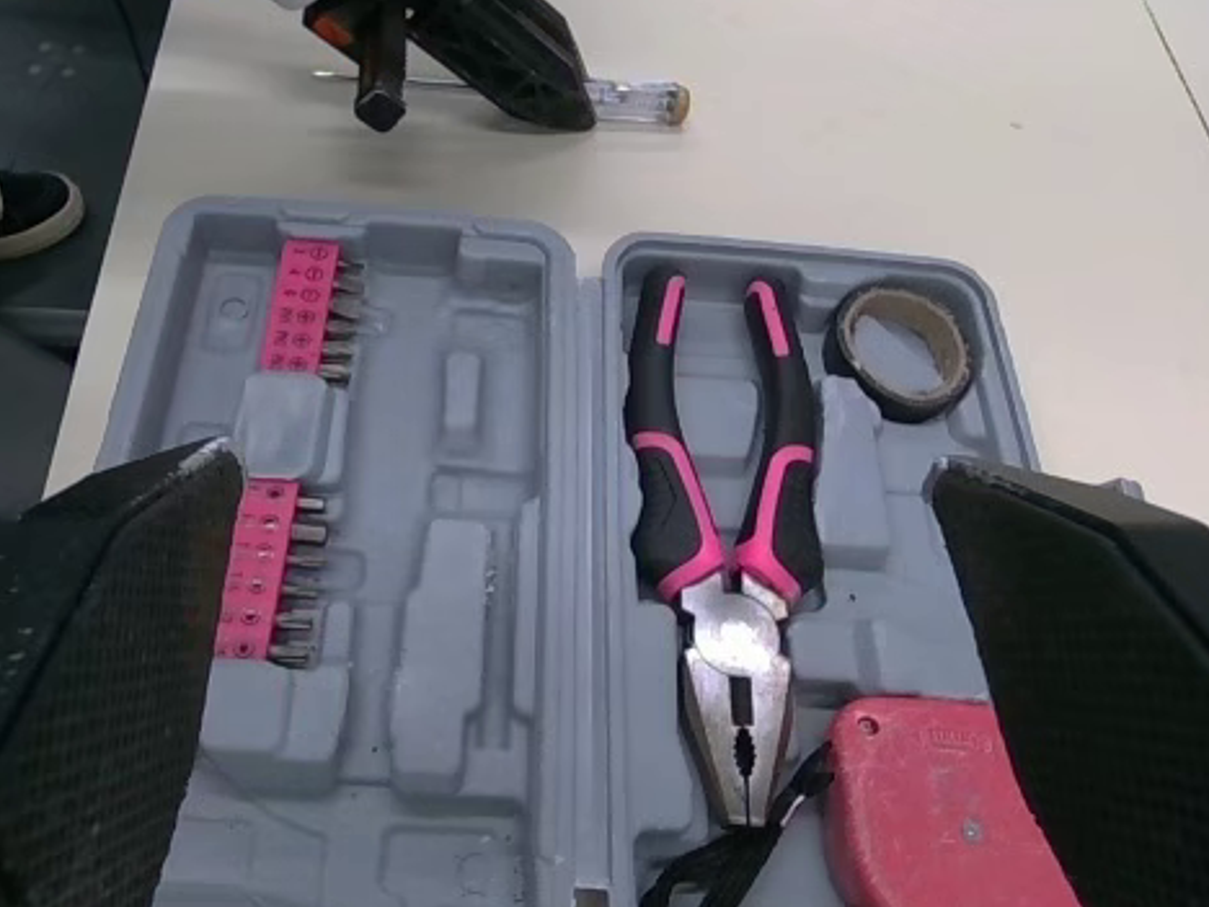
Q1. To group a napkin with the black tape roll at (889, 303), which side of the photo, left or right, should it be placed on?
A. right B. left
A1. A

Q2. Suppose the picture is drawn on a screen starting at its top row. Which shows up first, the pliers at (734, 600) or the black tape roll at (889, 303)?
A. the black tape roll B. the pliers
A2. A

